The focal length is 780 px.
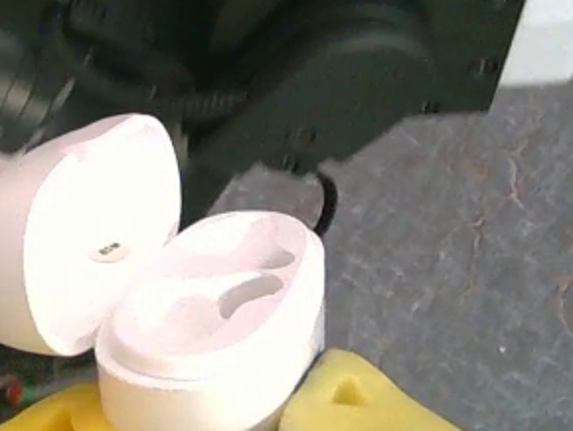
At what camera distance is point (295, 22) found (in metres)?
0.153

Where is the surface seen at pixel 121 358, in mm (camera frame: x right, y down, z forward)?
(-16, 14, 77)

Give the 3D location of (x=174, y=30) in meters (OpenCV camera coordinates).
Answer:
(-0.026, -0.044, 0.179)

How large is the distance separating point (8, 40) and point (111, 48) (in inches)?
0.91

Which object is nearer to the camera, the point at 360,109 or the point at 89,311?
the point at 89,311

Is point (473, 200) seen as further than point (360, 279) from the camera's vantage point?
Yes

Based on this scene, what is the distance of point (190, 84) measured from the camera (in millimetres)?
178

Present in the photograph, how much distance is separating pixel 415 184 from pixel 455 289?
0.241 ft

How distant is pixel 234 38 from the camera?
0.541 ft

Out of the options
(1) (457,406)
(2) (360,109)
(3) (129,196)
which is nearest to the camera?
(3) (129,196)

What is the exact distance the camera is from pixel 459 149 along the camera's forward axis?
557mm

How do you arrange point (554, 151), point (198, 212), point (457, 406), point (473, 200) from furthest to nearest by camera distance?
point (554, 151) → point (473, 200) → point (457, 406) → point (198, 212)

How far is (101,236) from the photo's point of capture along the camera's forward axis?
0.296 ft

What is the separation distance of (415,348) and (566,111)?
25.7 centimetres

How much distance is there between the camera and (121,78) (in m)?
0.178

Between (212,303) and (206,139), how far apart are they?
9.6 centimetres

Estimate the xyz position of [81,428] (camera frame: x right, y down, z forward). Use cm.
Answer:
(-2.1, 2.1, 7.9)

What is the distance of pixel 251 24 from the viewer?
161 millimetres

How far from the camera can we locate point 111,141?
92 mm

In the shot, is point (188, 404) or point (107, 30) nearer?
point (188, 404)

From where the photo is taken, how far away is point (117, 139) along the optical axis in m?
0.094

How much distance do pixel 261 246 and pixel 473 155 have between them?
48.0cm
